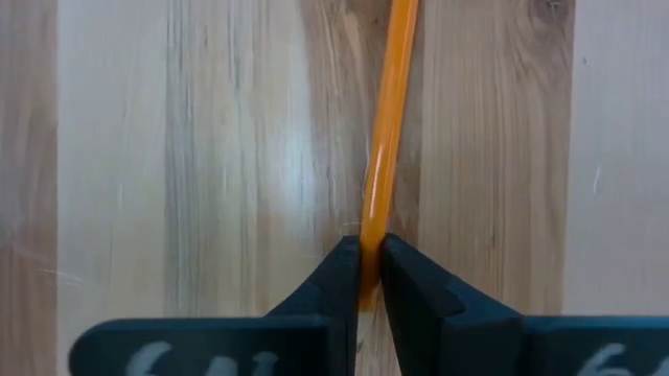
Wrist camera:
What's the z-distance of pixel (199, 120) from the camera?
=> 4.0in.
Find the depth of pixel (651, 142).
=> 3.4in.
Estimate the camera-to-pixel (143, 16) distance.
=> 4.0in.
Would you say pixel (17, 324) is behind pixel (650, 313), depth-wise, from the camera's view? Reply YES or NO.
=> YES.
